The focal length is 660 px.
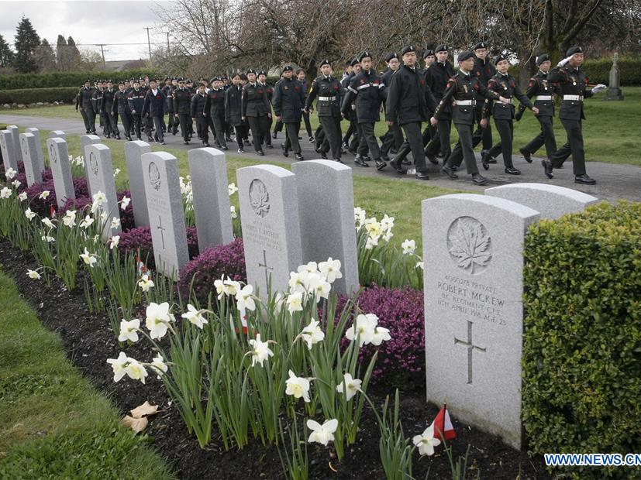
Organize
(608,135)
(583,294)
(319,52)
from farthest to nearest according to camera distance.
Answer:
(319,52)
(608,135)
(583,294)

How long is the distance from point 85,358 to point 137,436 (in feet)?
4.32

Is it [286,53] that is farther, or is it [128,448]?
[286,53]

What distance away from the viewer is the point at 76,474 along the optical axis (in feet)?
10.6

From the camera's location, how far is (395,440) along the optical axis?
10.2ft

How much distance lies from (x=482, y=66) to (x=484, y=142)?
124cm

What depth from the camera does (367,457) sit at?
126 inches

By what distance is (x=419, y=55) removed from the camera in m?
16.7

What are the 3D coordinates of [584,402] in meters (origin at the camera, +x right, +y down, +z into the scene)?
(1.11, 0.68, 2.78)

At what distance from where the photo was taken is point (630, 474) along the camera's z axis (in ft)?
8.94

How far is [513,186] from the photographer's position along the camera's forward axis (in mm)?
3651

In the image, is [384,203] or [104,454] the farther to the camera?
[384,203]

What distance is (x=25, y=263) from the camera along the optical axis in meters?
7.30

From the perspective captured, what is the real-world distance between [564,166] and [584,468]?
916cm

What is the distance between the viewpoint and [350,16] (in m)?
18.1

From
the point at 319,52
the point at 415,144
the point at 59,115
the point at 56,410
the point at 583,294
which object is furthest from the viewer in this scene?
the point at 59,115

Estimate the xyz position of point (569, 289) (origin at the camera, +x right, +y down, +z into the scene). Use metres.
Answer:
(1.04, 0.21, 2.77)

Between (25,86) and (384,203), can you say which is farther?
(25,86)

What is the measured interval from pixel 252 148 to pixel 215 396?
14291 millimetres

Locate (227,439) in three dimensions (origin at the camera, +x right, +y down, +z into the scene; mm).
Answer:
(-473, 1014, 3365)

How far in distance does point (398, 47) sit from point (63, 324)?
12.3 metres

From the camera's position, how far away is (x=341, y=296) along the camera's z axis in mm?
4559

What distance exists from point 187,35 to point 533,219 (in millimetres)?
32137
